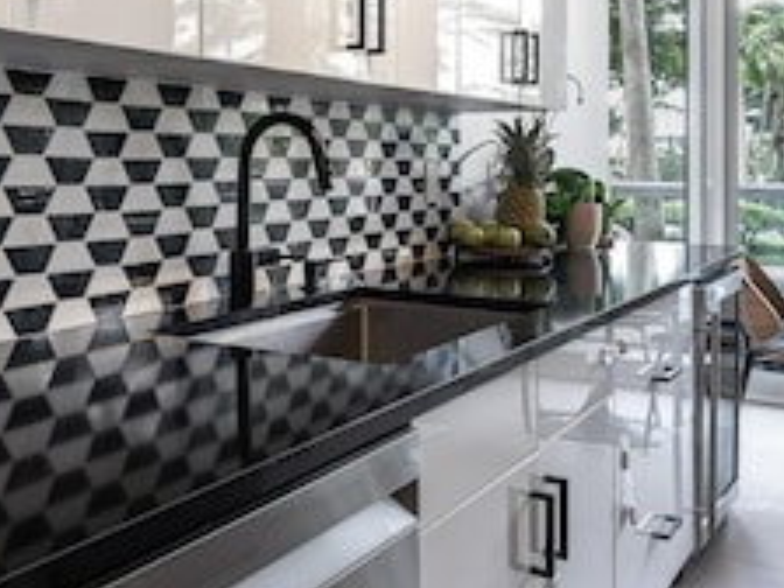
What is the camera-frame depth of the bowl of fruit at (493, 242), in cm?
262.5
